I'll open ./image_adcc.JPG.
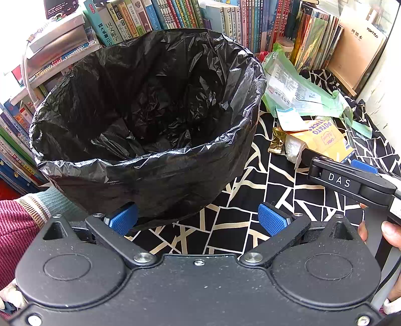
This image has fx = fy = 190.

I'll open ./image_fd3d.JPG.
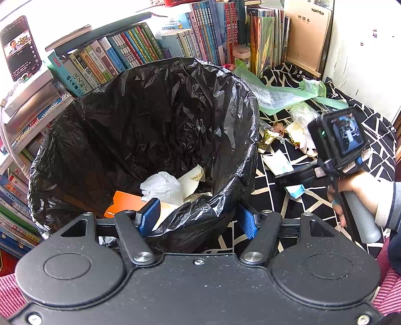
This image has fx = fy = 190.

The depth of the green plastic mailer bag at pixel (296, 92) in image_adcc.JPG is 46.2 cm.
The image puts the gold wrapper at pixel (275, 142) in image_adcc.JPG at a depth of 40.2 cm.
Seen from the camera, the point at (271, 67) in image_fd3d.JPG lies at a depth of 58.0 cm.
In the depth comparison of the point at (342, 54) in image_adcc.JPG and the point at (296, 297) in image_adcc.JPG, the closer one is the point at (296, 297) in image_adcc.JPG.
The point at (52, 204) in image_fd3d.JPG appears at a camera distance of 16.1 cm.
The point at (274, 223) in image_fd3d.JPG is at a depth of 8.2 cm.
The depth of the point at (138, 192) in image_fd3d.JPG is 31.5 cm.
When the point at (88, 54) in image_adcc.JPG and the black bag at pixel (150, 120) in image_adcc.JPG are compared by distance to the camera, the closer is the point at (88, 54) in image_adcc.JPG.
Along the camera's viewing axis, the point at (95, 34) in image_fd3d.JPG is 24.6 cm out.
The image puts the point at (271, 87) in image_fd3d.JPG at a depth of 55.6 cm.
